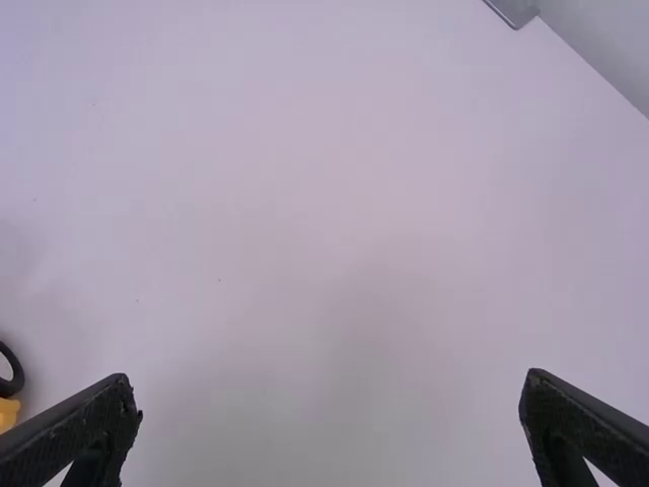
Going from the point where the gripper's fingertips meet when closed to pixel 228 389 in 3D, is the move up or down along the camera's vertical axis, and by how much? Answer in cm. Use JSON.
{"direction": "down", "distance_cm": 2.7}

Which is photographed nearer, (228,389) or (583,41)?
(228,389)

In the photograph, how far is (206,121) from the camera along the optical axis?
0.212 metres

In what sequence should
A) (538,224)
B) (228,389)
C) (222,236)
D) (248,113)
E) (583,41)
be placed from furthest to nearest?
(583,41) > (538,224) > (248,113) > (222,236) > (228,389)

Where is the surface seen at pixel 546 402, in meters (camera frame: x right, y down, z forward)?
(0.047, 0.033, 0.084)

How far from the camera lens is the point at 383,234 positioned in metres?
0.215

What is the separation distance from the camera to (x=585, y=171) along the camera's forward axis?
0.262 metres

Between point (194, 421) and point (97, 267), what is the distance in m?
0.081

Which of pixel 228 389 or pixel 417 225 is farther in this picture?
pixel 417 225

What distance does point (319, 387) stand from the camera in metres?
0.184

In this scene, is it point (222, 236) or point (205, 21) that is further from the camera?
point (205, 21)

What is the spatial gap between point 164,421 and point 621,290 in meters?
0.262

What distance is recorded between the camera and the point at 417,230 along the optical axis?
0.220m

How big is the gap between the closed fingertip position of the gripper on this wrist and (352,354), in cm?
9.9

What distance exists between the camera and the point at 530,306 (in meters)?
0.221

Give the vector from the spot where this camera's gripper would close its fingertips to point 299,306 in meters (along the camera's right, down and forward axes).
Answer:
(-0.013, -0.006, 0.098)

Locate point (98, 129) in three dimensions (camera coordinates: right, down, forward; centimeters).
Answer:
(-11.4, -6.0, 19.8)

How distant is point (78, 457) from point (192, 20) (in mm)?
233

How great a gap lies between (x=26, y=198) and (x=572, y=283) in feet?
0.954

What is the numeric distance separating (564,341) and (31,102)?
30.5 centimetres

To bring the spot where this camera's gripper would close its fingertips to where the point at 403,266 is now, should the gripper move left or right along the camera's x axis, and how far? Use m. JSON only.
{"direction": "right", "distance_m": 0.040}

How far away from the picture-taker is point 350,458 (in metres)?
0.177

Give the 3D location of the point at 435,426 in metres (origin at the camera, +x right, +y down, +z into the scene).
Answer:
(0.053, 0.086, 0.190)

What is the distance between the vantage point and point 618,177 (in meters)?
0.268

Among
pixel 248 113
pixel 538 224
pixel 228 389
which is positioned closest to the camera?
pixel 228 389

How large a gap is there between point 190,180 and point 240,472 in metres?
0.137

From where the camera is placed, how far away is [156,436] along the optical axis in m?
0.164
